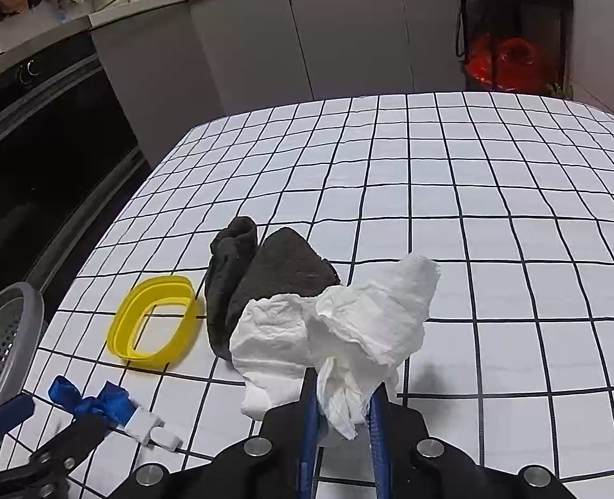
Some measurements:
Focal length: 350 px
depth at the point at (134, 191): 833 mm
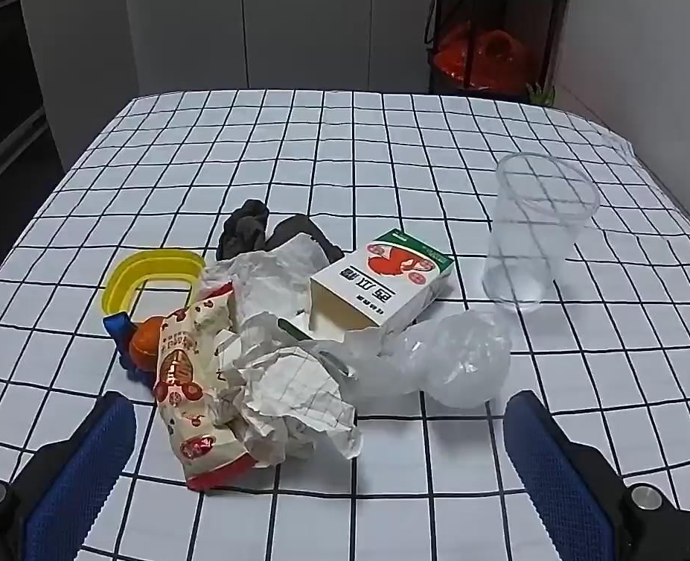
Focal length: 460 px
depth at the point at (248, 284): 264 mm
